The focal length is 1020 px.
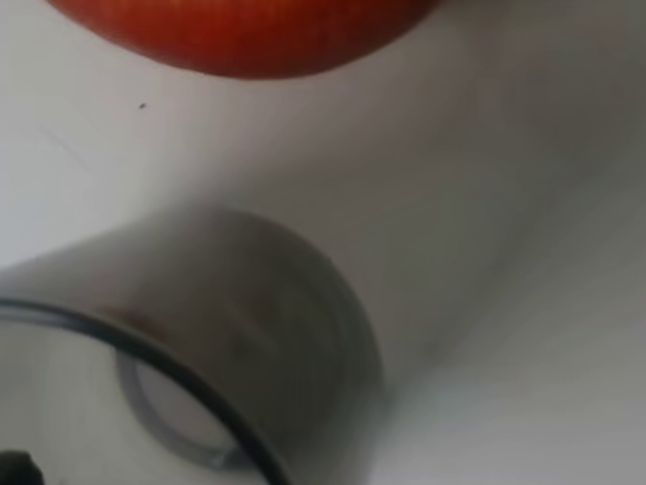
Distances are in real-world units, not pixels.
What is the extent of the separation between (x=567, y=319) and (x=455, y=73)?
5.2 centimetres

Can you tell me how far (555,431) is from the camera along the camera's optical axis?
7.94 inches

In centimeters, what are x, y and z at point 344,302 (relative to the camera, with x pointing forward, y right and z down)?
(20.3, 0.4, 1.2)

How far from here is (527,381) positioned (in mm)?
201

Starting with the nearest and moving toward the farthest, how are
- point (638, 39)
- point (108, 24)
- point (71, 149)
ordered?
1. point (108, 24)
2. point (638, 39)
3. point (71, 149)

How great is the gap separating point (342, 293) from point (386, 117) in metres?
0.036

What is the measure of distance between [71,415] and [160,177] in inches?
2.03

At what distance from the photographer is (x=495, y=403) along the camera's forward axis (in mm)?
203

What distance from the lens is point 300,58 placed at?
135mm

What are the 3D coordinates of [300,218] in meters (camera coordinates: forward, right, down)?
(0.204, -0.005, -0.005)

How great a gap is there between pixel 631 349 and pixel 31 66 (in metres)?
0.132

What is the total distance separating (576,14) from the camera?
190 mm

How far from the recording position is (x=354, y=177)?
7.92 inches

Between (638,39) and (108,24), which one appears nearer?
(108,24)

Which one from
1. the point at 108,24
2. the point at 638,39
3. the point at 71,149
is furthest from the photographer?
the point at 71,149

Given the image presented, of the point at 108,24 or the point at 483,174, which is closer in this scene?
the point at 108,24

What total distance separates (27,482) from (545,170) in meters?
0.124

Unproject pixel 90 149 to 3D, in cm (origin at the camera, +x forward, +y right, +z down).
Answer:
(21.0, -4.8, -1.9)

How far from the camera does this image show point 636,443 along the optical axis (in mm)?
199

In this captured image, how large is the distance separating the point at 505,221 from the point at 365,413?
0.047 m

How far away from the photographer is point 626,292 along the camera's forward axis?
0.641 ft

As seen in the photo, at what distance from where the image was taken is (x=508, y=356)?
0.660 feet

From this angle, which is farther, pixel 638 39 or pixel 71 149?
pixel 71 149
